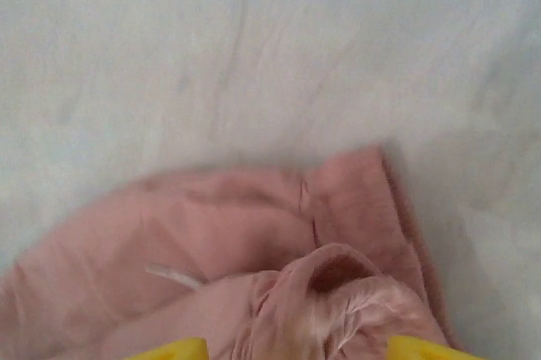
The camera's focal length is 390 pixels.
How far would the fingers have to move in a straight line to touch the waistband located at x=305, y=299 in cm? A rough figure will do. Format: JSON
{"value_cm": 5}

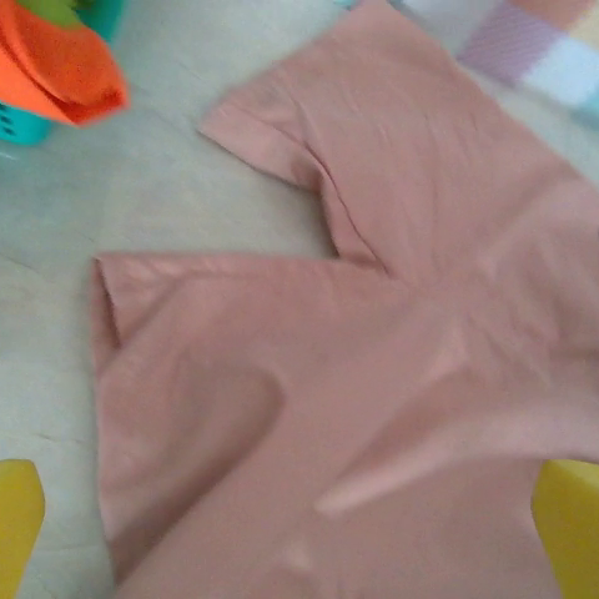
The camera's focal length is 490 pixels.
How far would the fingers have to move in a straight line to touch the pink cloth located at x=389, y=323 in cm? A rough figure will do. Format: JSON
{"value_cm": 29}

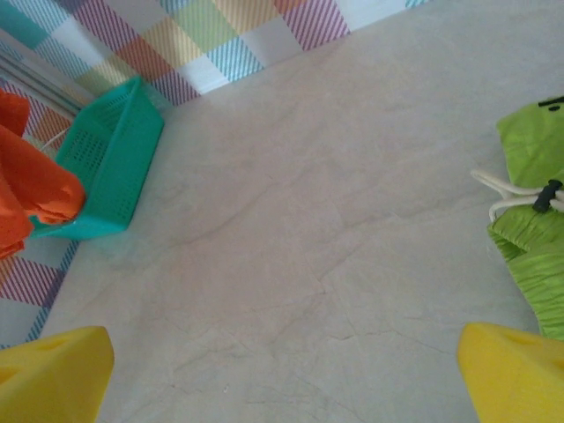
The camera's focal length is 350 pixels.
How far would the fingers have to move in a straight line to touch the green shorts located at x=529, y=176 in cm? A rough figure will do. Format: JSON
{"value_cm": 28}

